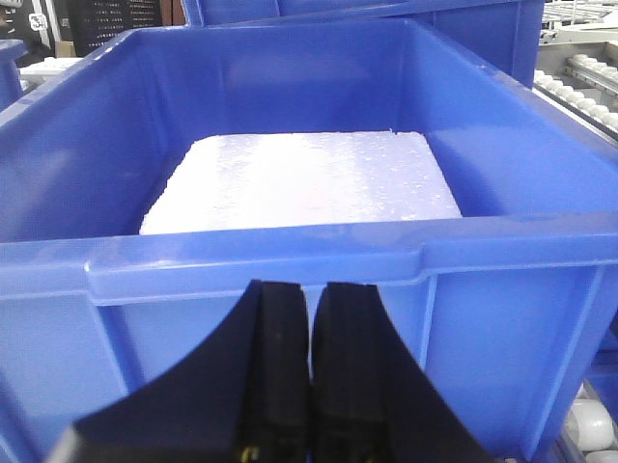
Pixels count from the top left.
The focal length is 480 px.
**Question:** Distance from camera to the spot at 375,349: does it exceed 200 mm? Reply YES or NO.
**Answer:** NO

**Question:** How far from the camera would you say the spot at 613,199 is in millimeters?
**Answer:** 217 mm

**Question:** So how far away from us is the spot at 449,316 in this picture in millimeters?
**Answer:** 214 mm

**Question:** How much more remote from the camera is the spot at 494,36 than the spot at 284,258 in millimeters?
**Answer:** 437 mm

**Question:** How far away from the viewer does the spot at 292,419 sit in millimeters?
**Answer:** 75 mm

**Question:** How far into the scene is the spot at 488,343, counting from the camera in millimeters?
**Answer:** 227 mm

